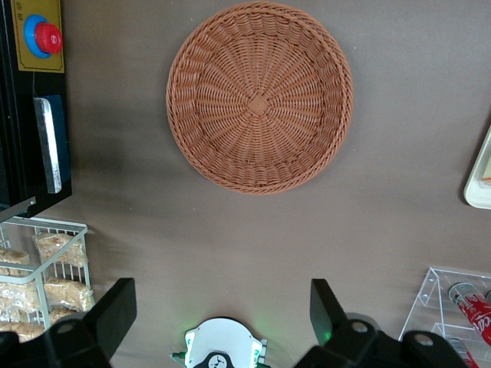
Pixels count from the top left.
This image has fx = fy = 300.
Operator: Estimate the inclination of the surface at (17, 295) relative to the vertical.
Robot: Roughly 82 degrees.
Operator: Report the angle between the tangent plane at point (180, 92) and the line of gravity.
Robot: Roughly 34 degrees.
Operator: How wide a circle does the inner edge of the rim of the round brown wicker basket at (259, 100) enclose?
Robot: Roughly 0.274m.
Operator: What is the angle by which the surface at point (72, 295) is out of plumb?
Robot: Roughly 82 degrees.
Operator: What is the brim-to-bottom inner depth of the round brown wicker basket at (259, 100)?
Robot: Roughly 0.044m.
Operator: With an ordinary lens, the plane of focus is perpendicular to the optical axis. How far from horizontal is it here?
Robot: Roughly 22 degrees.
